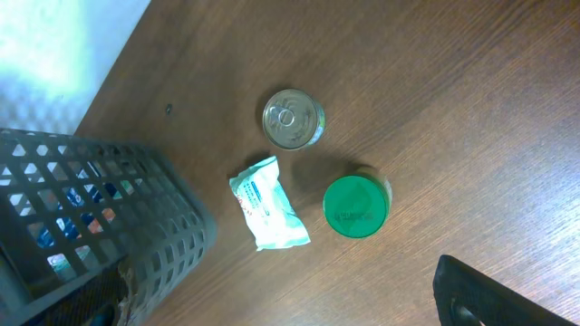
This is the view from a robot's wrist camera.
**Please determine the vector pointing from the gripper's fingertips to the pale green packet, with components in cm along the camera axes (x right, y down, z forward).**
(-1.6, 4.5, 28.8)

**Assuming camera axes x right, y down, z forward, what's the position vector of the green-lidded jar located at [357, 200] with respect to the gripper fingertips, in cm?**
(7.1, 0.4, 20.2)

